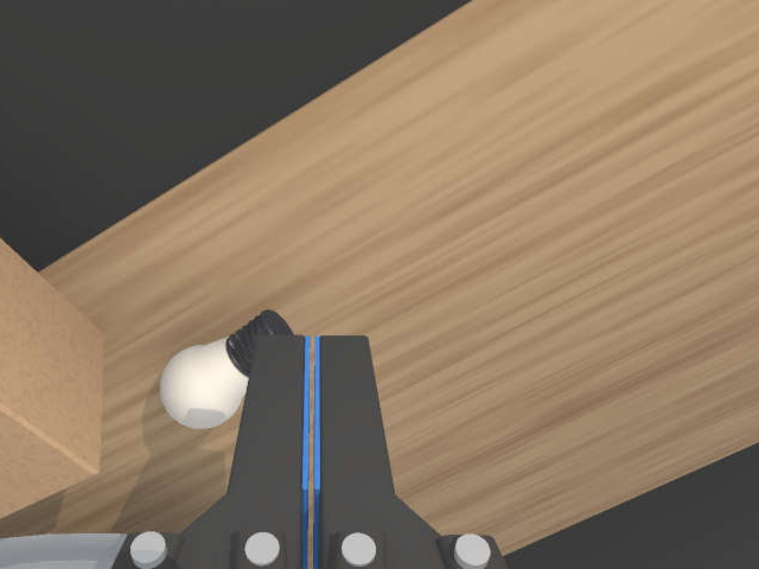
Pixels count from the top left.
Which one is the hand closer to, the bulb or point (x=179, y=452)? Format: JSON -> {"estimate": "bulb"}
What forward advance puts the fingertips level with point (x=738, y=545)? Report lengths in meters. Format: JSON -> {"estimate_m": 0.122}
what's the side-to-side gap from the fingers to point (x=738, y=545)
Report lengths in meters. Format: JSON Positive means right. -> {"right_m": 0.245}
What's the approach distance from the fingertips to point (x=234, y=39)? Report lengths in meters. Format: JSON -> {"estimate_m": 0.046}
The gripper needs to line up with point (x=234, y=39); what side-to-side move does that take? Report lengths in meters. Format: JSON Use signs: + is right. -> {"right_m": -0.016}
